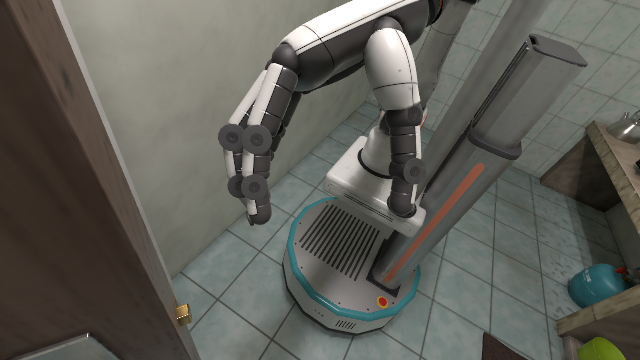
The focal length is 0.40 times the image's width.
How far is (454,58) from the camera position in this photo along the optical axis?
232.0 centimetres

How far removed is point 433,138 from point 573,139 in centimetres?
245.1

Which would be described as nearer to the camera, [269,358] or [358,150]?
[358,150]

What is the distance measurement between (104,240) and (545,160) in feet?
10.24

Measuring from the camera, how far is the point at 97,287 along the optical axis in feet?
0.48

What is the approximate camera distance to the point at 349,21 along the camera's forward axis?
0.20 meters

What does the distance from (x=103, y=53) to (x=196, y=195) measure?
619mm

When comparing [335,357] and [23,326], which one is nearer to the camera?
[23,326]

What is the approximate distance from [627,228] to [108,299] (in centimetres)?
311.2

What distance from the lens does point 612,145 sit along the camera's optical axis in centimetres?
179.9

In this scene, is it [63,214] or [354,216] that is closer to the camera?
[63,214]

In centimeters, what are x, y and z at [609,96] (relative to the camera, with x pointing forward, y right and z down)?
(198.3, 213.6, -61.6)

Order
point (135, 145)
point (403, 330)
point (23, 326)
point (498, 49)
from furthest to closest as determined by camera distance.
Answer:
1. point (403, 330)
2. point (135, 145)
3. point (498, 49)
4. point (23, 326)

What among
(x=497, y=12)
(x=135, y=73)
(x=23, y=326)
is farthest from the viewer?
(x=497, y=12)

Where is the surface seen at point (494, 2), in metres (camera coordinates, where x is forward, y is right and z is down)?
(2.007, 1.304, -1.326)

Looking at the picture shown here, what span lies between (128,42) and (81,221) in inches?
26.62

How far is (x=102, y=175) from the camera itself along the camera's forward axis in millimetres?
110

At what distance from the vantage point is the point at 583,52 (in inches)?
75.77

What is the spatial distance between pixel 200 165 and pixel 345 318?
2.664 feet

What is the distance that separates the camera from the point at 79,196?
106mm

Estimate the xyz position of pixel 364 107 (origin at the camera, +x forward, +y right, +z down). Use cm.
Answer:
(281.7, 46.6, -76.0)

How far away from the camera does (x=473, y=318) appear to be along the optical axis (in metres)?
1.39

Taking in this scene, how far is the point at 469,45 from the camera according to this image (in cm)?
222.1
